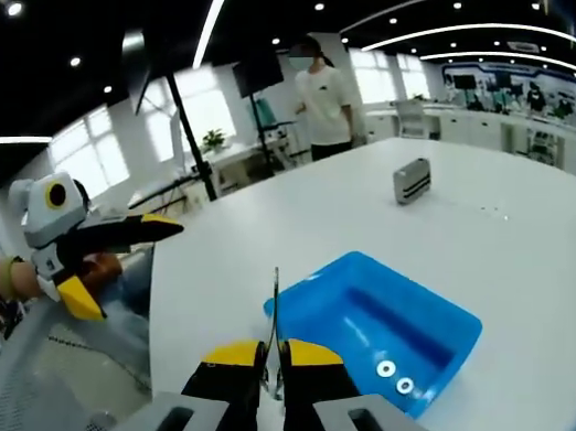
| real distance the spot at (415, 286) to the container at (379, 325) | 6 cm |
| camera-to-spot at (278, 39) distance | 345 cm |
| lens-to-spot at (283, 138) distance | 229 cm |
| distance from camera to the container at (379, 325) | 21 cm |
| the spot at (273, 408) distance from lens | 15 cm |
